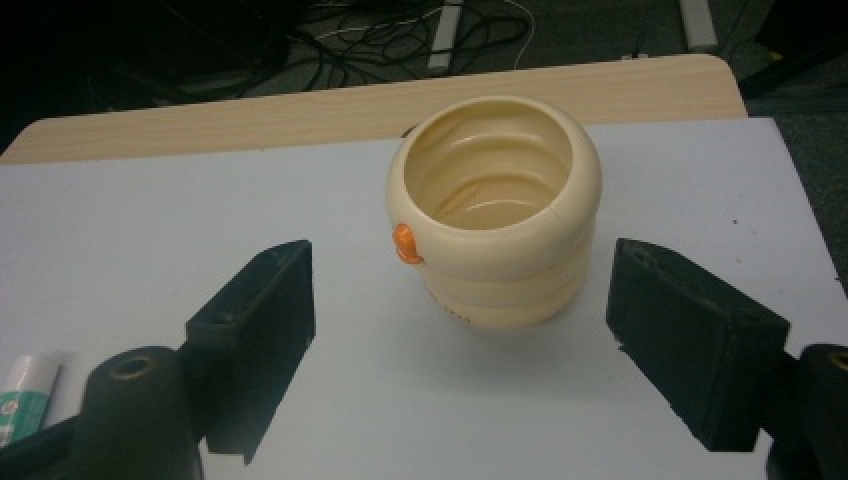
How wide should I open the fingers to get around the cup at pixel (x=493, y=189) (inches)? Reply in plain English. To grasp the cup at pixel (x=493, y=189), the gripper must open about 3.5 in.
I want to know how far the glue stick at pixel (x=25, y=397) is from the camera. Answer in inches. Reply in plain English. Along the camera's viewing axis, the glue stick at pixel (x=25, y=397) is 11.5 in out.
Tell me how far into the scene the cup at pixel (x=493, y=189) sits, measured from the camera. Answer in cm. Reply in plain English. Measured from the camera, the cup at pixel (x=493, y=189) is 26.7 cm away.
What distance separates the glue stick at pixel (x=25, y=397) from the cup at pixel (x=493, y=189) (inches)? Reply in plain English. Taking depth into account, the glue stick at pixel (x=25, y=397) and the cup at pixel (x=493, y=189) are 13.4 in apart.
